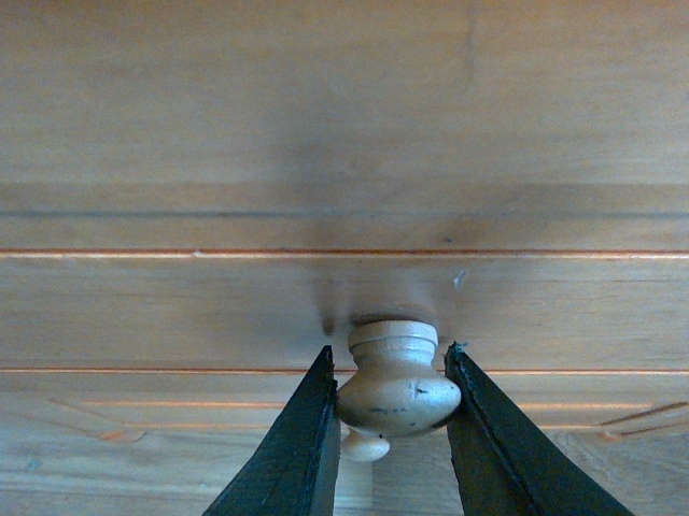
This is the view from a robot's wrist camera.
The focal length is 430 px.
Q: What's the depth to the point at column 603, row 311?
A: 7.9 cm
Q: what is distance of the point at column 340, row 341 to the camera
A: 9.8 cm
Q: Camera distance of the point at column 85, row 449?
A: 38.7 cm
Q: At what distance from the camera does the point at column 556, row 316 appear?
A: 8.3 cm
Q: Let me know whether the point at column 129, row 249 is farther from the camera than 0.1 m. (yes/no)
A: No
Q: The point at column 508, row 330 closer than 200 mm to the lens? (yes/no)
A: Yes
